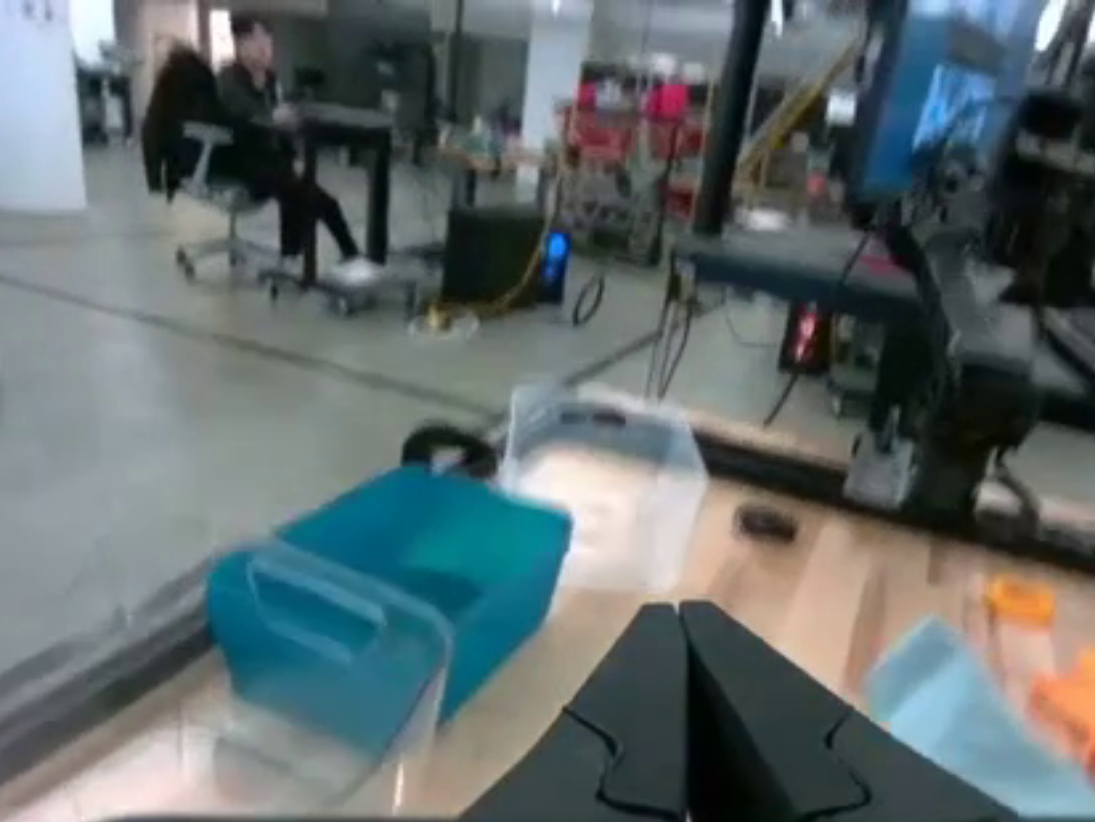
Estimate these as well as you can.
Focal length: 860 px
Would the NumPy slice img[:, img.shape[1] // 2:] include the part of the teal cloth at (931,690)?
yes
After a left-right mirror of this image, would the part of the teal cloth at (931,690) sit in the left or right half?
left
